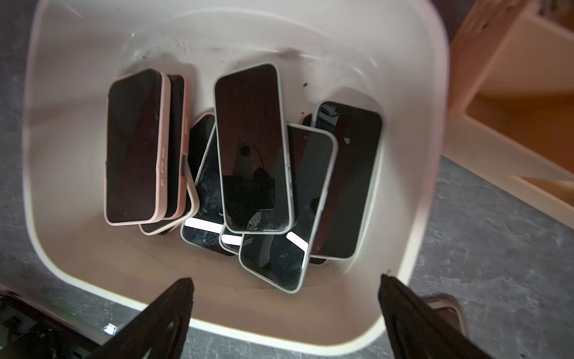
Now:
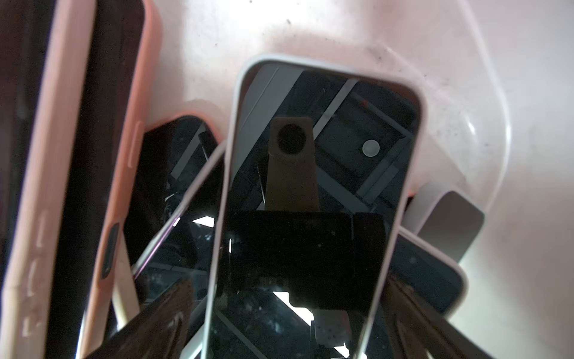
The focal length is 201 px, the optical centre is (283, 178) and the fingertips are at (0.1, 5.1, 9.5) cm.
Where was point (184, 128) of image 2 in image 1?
[210, 120]
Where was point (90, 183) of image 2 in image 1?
[175, 142]
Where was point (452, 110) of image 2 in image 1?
[339, 64]
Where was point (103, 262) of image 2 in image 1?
[181, 169]
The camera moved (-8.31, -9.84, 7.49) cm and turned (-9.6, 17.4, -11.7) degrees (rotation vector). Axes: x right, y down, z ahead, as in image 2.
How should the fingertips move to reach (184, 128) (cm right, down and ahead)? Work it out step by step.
Same point in image 1: (210, 120)
Lens distortion: small, but non-square pixels can throw off triangulation
Depth by eye ~ 10.2 cm
Right of the camera ~ -5.0 cm
Down from the camera ~ -2.3 cm
Offset = (right, down, depth) - fingertips = (-5.0, -2.3, 10.2) - (0.1, 5.1, 9.5) = (-5.1, -7.4, 0.7) cm
Would closing now pinch that exact spot? no
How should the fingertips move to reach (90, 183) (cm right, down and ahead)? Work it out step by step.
Same point in image 1: (175, 142)
Lens distortion: small
Without the rotation = (175, 142) rotated by (9.6, -17.4, 11.7) degrees = (84, 55)
Shift in y = 55 - 183 = -128 px
Pixels from centre = 55 - 178 = -123 px
Depth = (focal length * move down - pixels from centre * move ahead) / shift = (201 * (-9.84) - (-123) * 7.49) / (-128) = (-1977.84 - (-921.27)) / (-128) = -1056.57 / (-128) = 8.3 cm
Right of the camera = (x - centre x) * depth / focal length = (90 - 283) * 8.3 / 201 = -8.0 cm
Down from the camera = (y - centre y) * depth / focal length = (183 - 178) * 8.3 / 201 = 0.2 cm
Offset = (right, down, depth) - fingertips = (-8.0, 0.2, 8.3) - (0.1, 5.1, 9.5) = (-8.1, -4.9, -1.2) cm
Would closing now pinch that exact spot? no
